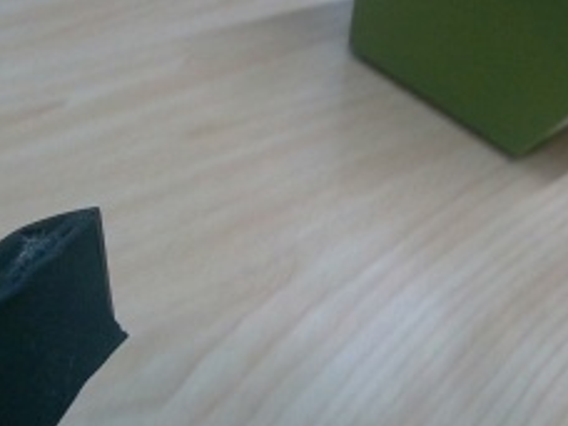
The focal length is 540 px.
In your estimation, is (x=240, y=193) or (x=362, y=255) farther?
(x=240, y=193)

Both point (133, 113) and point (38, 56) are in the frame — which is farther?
point (38, 56)

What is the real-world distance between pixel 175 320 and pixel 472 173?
14.3 centimetres

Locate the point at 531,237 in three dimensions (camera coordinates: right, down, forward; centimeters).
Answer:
(9.9, 1.0, 20.8)

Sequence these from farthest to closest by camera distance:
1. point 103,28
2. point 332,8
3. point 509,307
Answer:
point 332,8 > point 103,28 > point 509,307

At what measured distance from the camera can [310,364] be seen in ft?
0.545

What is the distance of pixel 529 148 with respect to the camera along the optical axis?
0.233 meters

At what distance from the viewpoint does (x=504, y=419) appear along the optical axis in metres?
0.155

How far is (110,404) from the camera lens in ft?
0.512

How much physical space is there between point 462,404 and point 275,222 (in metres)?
0.093

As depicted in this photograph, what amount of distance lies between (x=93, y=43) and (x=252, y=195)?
5.93 inches

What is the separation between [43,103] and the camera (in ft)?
0.858

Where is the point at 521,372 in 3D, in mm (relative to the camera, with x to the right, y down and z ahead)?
(76, 51, 166)

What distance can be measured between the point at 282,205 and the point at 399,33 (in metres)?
0.119

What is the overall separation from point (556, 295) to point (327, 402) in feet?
0.311

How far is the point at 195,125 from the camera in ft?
0.829

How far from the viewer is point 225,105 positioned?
266 millimetres

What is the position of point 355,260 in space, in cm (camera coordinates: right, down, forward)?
(2.6, 1.7, 19.7)

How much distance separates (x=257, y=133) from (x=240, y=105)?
0.080ft

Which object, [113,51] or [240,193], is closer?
[240,193]

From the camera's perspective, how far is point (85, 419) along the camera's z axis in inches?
6.02

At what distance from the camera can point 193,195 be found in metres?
0.219

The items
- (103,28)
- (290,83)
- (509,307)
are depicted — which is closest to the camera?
(509,307)
